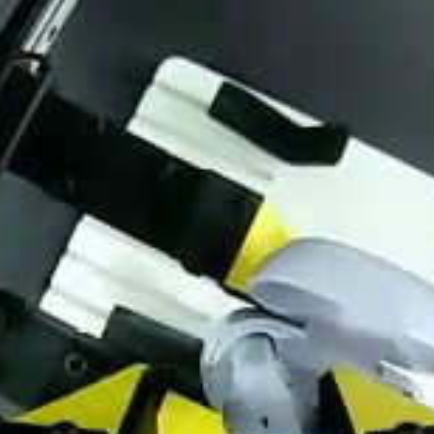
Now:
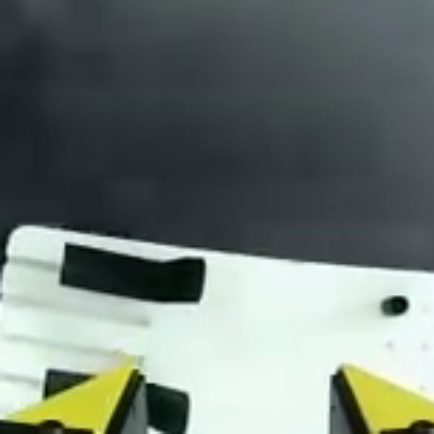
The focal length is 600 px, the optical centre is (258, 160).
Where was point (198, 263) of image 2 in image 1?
[342, 132]
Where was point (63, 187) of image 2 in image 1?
[218, 38]
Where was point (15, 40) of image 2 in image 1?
out of view
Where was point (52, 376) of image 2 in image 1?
hidden
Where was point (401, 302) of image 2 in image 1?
out of view
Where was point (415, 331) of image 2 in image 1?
out of view
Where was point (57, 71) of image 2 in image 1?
out of view
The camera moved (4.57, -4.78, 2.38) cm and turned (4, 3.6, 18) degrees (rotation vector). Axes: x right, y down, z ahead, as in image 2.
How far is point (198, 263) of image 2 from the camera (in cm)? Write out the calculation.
Match in image 1: (342, 132)
Lens distortion: small
Without the rotation = (342, 132) rotated by (-4, -3.6, -18) degrees = (298, 155)
Shift in y = 155 − 263 = -108 px
Pixels from centre = 155 − 160 = -5 px
Depth = (focal length × move down − pixels from centre × move ahead) / shift = (600 × (-4.78) − (-5) × 2.38) / (-108) = (-2868 − (-11.9)) / (-108) = -2856.1 / (-108) = 26.4 cm
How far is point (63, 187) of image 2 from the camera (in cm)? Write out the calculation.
Match in image 1: (218, 38)
Lens distortion: too large to triangulate
Depth by eye ≈ 30.8 cm
